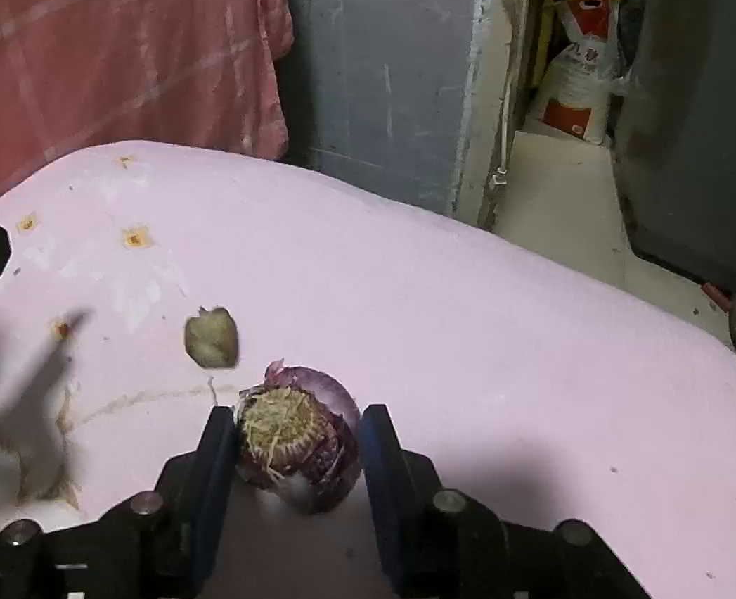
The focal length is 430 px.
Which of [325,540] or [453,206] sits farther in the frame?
[453,206]

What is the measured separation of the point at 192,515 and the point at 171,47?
36.0 centimetres

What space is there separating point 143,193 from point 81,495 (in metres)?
0.14

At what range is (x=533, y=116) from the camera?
49.84 inches

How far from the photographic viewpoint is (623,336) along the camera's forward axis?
0.14 metres

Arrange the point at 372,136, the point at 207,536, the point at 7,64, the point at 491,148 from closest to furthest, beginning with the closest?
the point at 207,536 → the point at 7,64 → the point at 491,148 → the point at 372,136

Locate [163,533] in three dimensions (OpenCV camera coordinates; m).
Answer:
(-0.037, 0.044, 0.066)

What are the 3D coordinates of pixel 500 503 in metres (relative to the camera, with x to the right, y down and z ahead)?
(0.038, 0.055, 0.105)

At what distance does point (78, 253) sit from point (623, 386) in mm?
218

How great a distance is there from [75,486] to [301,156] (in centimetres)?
60.6

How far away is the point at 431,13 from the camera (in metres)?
0.41

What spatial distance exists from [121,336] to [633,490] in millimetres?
179

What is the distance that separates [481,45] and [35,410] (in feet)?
1.68

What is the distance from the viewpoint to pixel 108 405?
12.1cm

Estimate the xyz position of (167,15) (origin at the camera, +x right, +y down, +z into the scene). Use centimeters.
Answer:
(-15.2, -23.7, 27.0)

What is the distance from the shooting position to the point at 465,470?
0.11 m

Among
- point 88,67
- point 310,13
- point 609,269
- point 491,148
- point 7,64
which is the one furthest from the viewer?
point 609,269

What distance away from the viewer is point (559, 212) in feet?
3.22

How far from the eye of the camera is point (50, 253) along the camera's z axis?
152 mm

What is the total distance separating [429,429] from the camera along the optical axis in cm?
12.1

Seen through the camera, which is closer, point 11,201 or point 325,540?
point 325,540

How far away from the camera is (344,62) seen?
495 mm

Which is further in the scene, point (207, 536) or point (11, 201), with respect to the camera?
point (11, 201)
